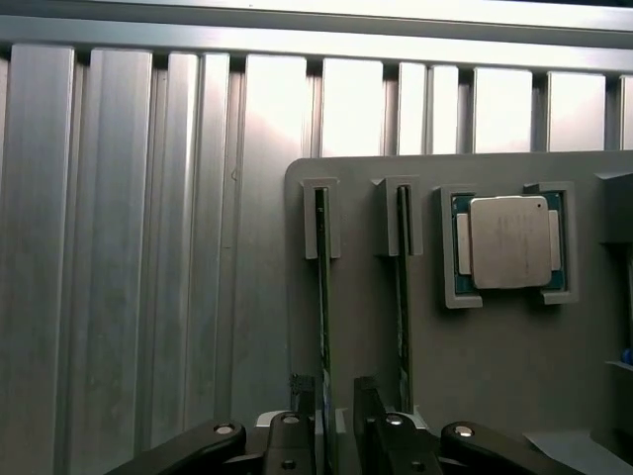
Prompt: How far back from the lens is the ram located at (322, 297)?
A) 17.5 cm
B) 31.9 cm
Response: A

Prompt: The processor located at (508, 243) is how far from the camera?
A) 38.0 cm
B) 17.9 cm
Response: B

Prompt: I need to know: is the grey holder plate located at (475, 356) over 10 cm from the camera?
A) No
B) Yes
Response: B

